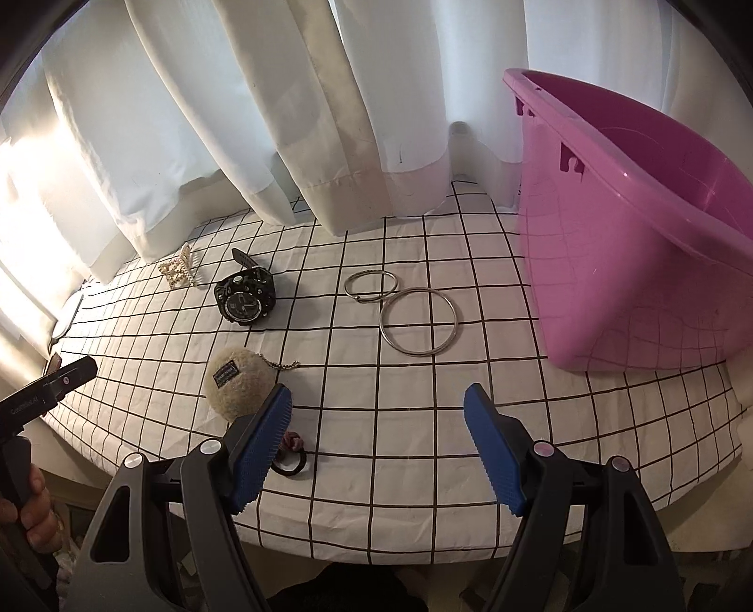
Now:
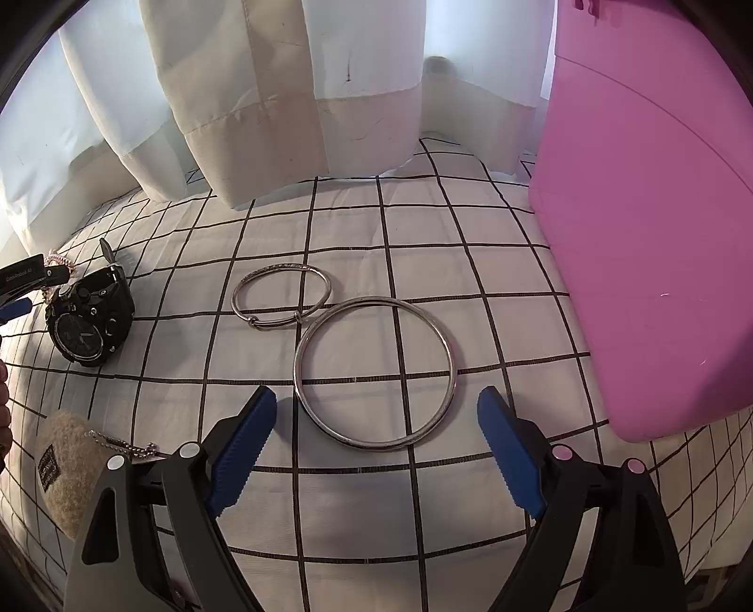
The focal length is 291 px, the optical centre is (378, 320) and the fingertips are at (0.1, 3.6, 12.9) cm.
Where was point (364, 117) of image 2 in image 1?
[411, 182]
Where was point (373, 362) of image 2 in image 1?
[418, 318]
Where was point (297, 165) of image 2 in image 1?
[374, 211]
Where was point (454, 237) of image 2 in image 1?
[465, 254]
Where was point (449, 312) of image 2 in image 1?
[458, 295]
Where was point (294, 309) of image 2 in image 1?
[378, 293]
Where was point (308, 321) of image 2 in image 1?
[386, 299]
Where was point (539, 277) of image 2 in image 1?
[514, 276]
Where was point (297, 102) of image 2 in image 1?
[372, 174]
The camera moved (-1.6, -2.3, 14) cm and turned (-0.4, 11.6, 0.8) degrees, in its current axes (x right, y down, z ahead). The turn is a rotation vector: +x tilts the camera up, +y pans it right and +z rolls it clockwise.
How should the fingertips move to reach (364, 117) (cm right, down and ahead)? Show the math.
Same point in image 1: (411, 182)
Lens distortion: too large to triangulate
Depth by eye: about 15.6 cm
Right of the camera: about -0.9 cm
Down from the camera: about -13.2 cm
Offset = (right, down, depth) - fingertips = (-0.9, -13.2, 15.6) - (0.1, 3.6, 12.9) = (-1.0, -16.8, 2.7) cm
If I closed now, would that point be between the fingertips? no
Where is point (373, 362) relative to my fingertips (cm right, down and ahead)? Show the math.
Same point in image 1: (418, 318)
Lens distortion: small
Corrected for the turn = (418, 318) rotated by (0.4, -11.6, -0.8) degrees = (359, 316)
Parallax in y = 316 - 362 = -46 px
Pixels from centre = 316 - 320 = -4 px
Depth = (focal length * move down - pixels from centre * move ahead) / parallax = (291 * (-2.3) - (-4) * 14) / (-46) = (-669.3 - (-56)) / (-46) = -613.3 / (-46) = 13.3 cm
Right of the camera = (x - centre x) * depth / focal length = (373 - 378) * 13.3 / 291 = -0.2 cm
Down from the camera = (y - centre y) * depth / focal length = (362 - 320) * 13.3 / 291 = 1.9 cm
Offset = (right, down, depth) - fingertips = (-0.2, 1.9, 13.3) - (0.1, 3.6, 12.9) = (-0.3, -1.7, 0.4) cm
If I closed now, would that point be between the fingertips? maybe
